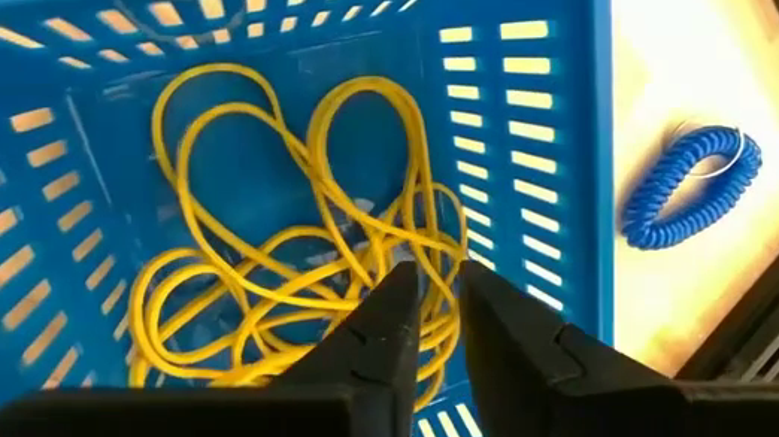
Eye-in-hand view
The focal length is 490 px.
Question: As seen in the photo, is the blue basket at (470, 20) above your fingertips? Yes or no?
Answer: Yes

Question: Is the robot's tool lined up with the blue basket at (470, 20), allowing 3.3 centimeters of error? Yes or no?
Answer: No

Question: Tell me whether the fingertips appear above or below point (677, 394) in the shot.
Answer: Above

